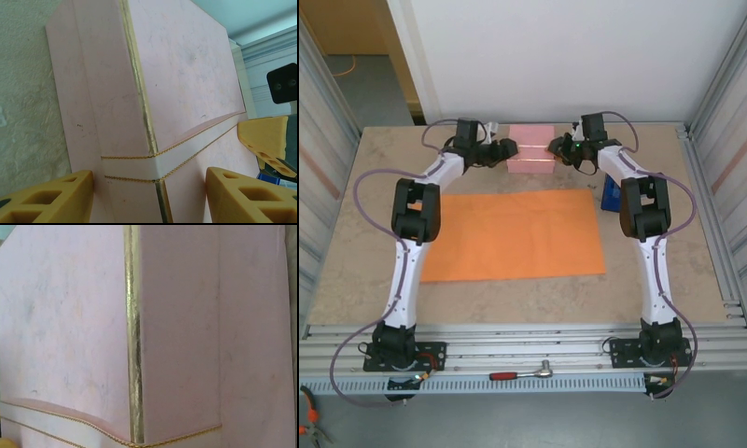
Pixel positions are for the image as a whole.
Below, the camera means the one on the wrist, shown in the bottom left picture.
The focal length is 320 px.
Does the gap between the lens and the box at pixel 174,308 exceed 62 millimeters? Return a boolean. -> true
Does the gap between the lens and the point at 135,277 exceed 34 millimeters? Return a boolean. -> true
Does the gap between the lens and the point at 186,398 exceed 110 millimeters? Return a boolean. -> false
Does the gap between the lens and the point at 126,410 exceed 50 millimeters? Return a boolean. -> true
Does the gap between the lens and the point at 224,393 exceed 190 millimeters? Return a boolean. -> false
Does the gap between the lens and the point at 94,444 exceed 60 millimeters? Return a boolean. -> true
